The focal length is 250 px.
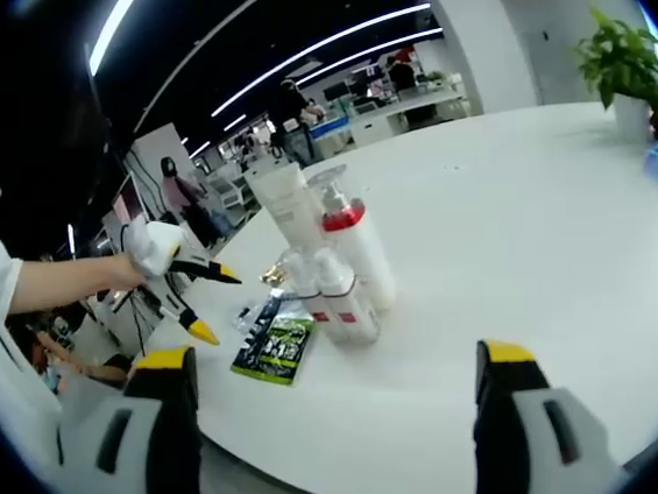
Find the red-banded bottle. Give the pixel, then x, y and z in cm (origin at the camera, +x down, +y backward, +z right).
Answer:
(359,252), at (0.5, -22.6, 2.8)

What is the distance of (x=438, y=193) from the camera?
1.407ft

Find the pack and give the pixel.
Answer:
(274, 348)

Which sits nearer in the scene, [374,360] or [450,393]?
[450,393]

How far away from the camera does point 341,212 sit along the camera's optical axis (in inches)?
8.59

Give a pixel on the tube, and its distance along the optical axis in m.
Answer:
[285,203], 0.234 m

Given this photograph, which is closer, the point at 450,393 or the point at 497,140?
the point at 450,393

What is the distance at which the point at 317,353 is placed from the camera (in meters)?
0.262

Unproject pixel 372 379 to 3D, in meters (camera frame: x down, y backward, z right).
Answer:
(0.127, -0.207, 0.040)

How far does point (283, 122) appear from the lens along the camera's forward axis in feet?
7.385

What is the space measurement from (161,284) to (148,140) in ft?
15.683

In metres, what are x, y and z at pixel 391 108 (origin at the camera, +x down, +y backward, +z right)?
(-1.579, -2.415, 0.714)

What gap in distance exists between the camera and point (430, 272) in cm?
28.6

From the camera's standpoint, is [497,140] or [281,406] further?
[497,140]

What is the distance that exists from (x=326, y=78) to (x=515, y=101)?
4.199 m

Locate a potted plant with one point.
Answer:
(621, 58)

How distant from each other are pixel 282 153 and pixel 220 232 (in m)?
1.638

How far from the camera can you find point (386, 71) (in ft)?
11.452

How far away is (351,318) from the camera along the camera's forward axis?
0.720 ft

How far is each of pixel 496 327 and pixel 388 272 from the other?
131mm

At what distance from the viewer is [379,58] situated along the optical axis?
3.990 metres
